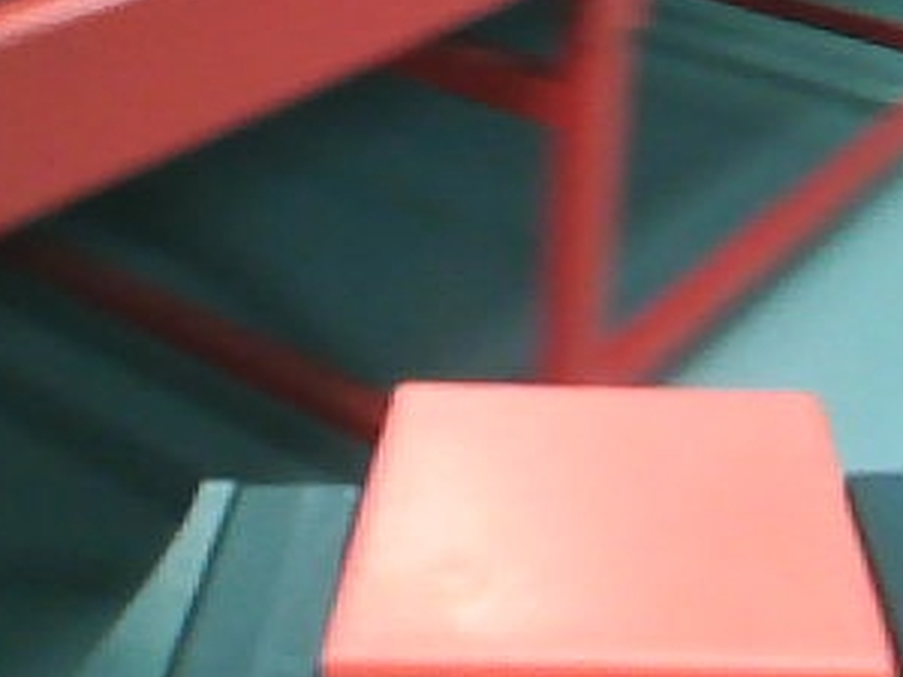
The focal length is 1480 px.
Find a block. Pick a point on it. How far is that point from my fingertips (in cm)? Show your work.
Where the fingertips would meet: pixel (586, 541), depth ≈ 12.0 cm
Block: pixel (612, 657), depth ≈ 9.2 cm
Ahead = object depth - fingertip depth = 9.2 - 12.0 = -2.8 cm
Right of the fingertips ≈ 0.2 cm
Down from the fingertips ≈ 0.0 cm
Straight-line distance = √(ahead² + right² + down²) = √((-2.8)² + 0.2² + 0.0²) = 2.8 cm
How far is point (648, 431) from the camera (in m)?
0.116
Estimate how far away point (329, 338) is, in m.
1.855
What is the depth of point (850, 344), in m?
1.880
